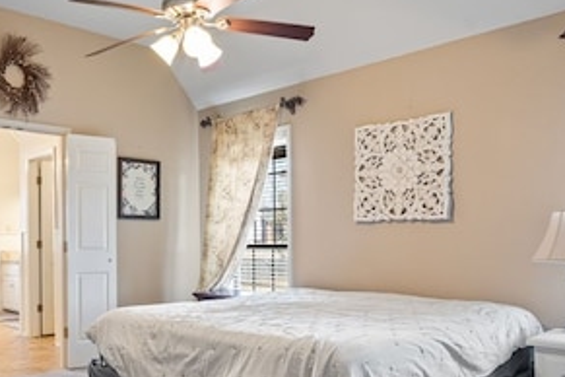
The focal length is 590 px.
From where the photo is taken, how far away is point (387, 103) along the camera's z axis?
4757 millimetres

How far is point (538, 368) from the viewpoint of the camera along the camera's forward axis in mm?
3311

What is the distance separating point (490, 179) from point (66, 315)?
11.4ft

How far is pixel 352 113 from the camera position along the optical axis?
16.2ft

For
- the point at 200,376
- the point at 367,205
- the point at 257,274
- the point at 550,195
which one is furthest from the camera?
the point at 257,274

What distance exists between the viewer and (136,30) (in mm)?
5088

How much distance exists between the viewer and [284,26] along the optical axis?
10.0ft

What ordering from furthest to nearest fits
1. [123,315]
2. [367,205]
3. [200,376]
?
[367,205] > [123,315] > [200,376]

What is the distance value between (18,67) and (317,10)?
245cm

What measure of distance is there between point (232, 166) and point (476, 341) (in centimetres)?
318

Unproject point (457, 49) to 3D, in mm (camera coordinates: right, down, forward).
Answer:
(1184, -954, 4406)

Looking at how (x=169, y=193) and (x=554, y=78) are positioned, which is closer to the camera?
(x=554, y=78)

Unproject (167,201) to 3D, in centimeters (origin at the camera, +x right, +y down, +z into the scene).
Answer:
(-117, 13, 578)

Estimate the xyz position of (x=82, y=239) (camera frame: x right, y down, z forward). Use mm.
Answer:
(-1760, 452, 4914)

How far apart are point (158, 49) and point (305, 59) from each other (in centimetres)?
218

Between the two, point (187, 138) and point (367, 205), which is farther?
point (187, 138)

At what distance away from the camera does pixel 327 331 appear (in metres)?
2.63

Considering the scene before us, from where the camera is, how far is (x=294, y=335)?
101 inches

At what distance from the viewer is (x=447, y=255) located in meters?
4.33

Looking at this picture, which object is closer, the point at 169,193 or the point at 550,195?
the point at 550,195

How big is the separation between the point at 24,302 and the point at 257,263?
112 inches

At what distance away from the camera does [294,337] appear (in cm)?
253

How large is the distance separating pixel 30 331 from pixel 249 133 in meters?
3.41
